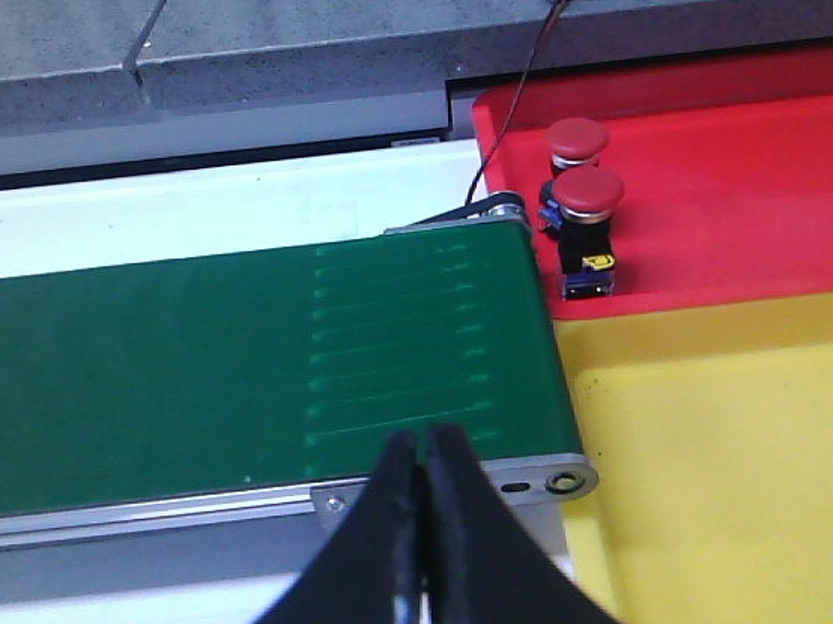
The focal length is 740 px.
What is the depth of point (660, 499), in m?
0.347
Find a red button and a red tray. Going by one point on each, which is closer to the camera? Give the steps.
Red button: pixel (590, 190), depth ≈ 39.9 cm
Red tray: pixel (760, 163), depth ≈ 52.5 cm
Depths: 39.9 < 52.5
Closer: red button
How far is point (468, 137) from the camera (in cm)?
60.1
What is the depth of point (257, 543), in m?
0.358
